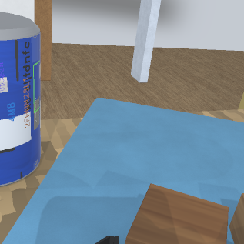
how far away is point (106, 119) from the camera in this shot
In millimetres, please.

345 millimetres

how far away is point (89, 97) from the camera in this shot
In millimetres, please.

2893 millimetres

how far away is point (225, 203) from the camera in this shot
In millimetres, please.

238 millimetres

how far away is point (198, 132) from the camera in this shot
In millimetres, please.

346 millimetres

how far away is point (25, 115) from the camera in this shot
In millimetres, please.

212 millimetres

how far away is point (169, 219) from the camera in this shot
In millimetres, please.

151 millimetres

